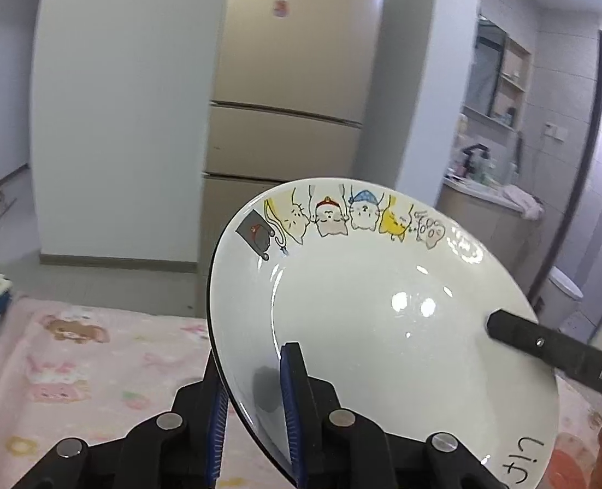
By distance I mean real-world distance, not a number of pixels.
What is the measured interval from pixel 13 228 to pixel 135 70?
1550 mm

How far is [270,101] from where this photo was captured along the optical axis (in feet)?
3.30

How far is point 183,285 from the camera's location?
166.3 cm

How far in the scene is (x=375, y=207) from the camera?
207 mm

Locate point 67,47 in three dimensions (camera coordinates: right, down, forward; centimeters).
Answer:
(-103.4, -96.2, 107.8)

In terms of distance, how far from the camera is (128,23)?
3.697ft

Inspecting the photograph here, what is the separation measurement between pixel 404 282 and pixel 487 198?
1.58 metres

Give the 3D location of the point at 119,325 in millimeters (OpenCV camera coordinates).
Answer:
(-228, 102, 371)

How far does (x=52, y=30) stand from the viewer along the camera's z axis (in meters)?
1.00

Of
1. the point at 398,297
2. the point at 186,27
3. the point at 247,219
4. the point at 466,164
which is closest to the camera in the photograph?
the point at 247,219

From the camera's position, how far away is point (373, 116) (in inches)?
60.59

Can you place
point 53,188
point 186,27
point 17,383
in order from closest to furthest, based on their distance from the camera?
point 17,383, point 186,27, point 53,188

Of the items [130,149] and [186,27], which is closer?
[186,27]

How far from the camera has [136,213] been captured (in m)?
1.57

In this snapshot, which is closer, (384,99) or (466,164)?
(384,99)

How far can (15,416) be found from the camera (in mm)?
203

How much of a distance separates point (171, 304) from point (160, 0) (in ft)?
4.79

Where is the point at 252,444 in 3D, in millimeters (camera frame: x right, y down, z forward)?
(-42, 190, 277)

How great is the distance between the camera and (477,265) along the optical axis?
7.77 inches

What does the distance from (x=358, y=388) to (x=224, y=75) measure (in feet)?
3.34

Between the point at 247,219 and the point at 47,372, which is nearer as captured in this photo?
the point at 247,219

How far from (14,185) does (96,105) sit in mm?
2182

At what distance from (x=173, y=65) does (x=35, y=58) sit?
724mm
